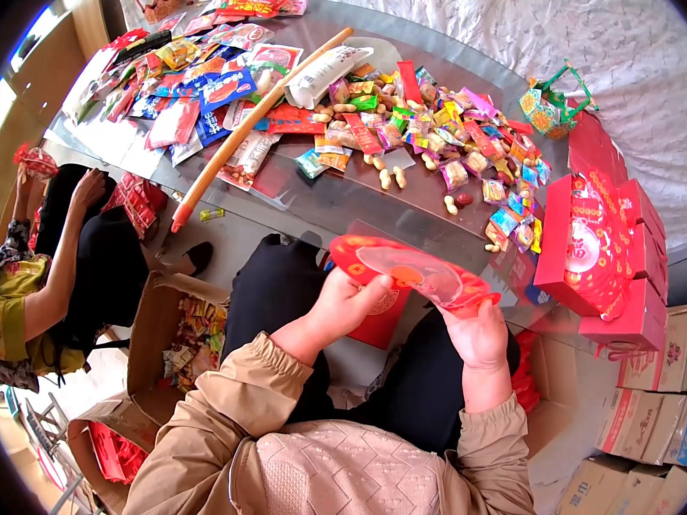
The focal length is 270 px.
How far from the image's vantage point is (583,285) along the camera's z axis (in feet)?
1.220

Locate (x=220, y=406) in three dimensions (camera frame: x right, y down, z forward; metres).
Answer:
(-0.156, 0.183, 0.265)

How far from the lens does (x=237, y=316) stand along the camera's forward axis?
0.365 m

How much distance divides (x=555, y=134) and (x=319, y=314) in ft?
2.627

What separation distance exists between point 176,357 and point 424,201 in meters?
0.849

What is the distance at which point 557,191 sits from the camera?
0.444m

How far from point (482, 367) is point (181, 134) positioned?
645 millimetres

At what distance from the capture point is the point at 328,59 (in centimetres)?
41.6

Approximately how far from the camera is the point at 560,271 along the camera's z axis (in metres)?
0.370

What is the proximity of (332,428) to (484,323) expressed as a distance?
24.5 cm

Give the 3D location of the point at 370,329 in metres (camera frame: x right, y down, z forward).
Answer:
(0.061, 0.168, 0.598)

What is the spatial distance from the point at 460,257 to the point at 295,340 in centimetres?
82.2

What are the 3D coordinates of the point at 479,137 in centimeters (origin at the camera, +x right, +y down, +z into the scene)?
(27.7, -25.1, 45.5)

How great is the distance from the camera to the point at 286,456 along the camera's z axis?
22.2 cm

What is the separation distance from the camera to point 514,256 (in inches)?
37.93

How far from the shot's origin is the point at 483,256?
0.938 metres

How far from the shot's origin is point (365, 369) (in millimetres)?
814

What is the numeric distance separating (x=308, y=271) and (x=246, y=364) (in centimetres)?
16.0

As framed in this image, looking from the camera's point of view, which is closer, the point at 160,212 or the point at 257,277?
the point at 257,277
